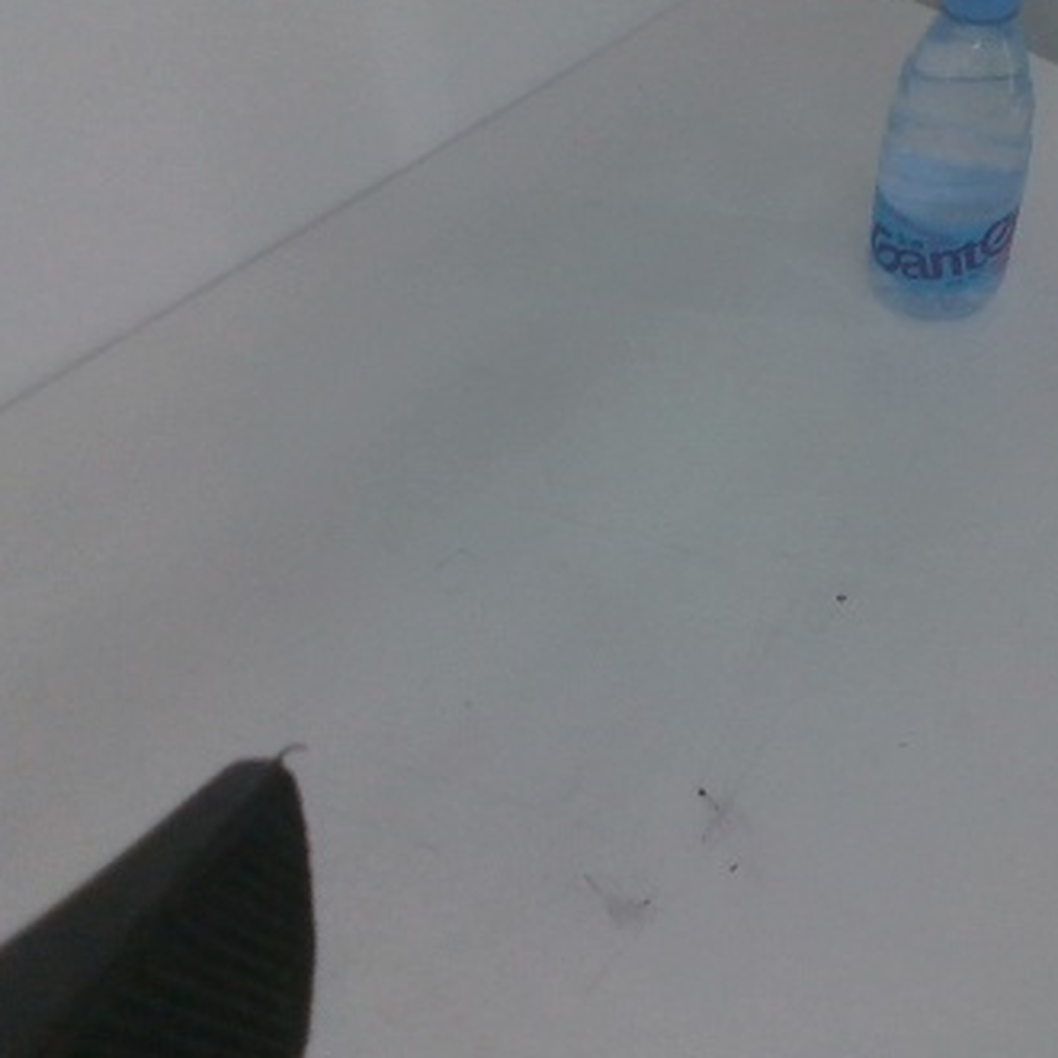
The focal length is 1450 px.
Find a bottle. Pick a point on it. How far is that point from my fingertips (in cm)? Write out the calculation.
Where the fingertips would meet: pixel (725, 837), depth ≈ 11.9 cm
Bottle: pixel (960, 126), depth ≈ 59.2 cm
Forward = object depth − fingertip depth = 59.2 − 11.9 = 47.3 cm
Right of the fingertips ≈ 11.1 cm
Down from the fingertips ≈ -17.6 cm
Distance = √(forward² + right² + down²) = √(47.3² + 11.1² + (-17.6)²) = 51.7 cm
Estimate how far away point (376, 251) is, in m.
0.719
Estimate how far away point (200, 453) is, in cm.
63.6
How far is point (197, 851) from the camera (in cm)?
9.7
